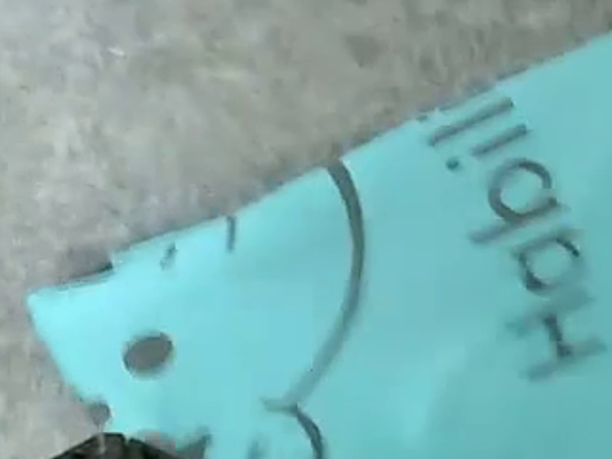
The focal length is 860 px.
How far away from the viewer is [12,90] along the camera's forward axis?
0.602 ft

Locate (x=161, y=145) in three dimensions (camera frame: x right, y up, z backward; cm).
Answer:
(-3.2, 1.8, -19.0)

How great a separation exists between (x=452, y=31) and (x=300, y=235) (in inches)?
2.15

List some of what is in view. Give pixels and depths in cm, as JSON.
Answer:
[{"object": "teal shirt", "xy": [534, 330], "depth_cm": 19.3}]

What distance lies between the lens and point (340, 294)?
0.190m

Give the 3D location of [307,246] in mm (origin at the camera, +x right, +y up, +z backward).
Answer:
(0, -4, -189)

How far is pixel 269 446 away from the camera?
7.10 inches

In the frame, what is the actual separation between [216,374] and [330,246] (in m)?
0.037

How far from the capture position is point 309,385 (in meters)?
0.185

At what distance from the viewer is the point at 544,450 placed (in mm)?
185

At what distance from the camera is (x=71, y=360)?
0.607 feet

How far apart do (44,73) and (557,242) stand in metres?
0.115

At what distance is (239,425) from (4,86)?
0.290ft

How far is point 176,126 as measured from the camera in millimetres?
190

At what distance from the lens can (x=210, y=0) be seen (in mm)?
189
